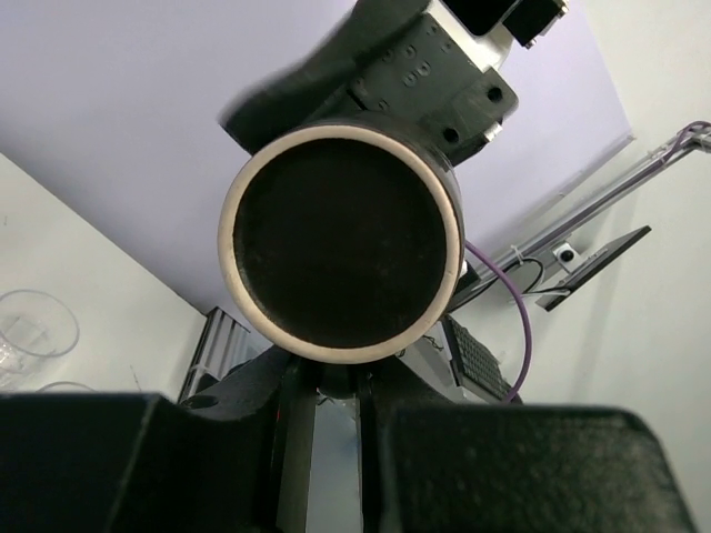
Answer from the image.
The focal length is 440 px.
Taking depth into account, what's the distance between the point at (222, 371) and the point at (486, 94)? Use centimetres. No need to be exact.
71

What's the depth to the point at (507, 301)? Use centimetres. No need to be exact.
105

Camera distance of the point at (486, 94)? Use centimetres. No need to be exact.
18

Could you estimate how far the point at (656, 76) is from the camera? Use centimetres. No need to be exact.
84

dist the point at (656, 76) to the point at (279, 153)? Use centimetres. No need to be exact.
103

